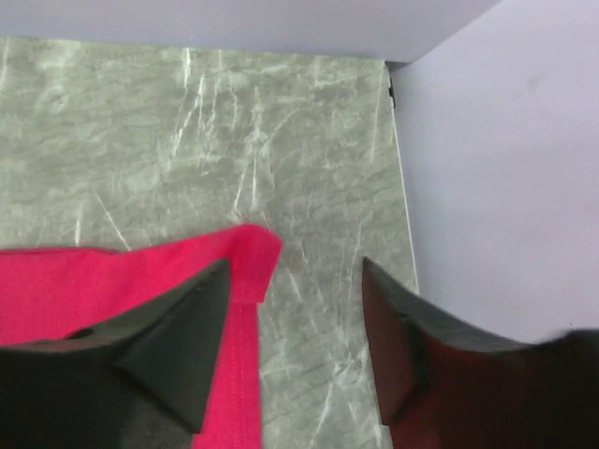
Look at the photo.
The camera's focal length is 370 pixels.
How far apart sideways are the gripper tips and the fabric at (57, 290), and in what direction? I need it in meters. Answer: left: 0.137
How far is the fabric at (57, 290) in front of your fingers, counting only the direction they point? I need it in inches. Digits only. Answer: 0.8
